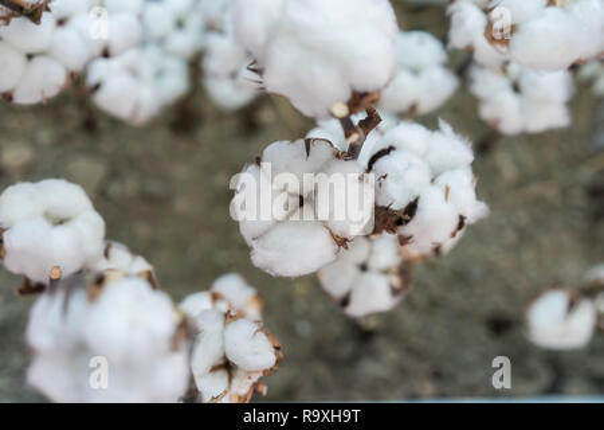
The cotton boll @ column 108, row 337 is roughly sixty-nine millimetres across.
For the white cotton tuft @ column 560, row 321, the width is fifty-seven millimetres.
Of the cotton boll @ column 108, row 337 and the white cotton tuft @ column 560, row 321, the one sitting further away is the white cotton tuft.
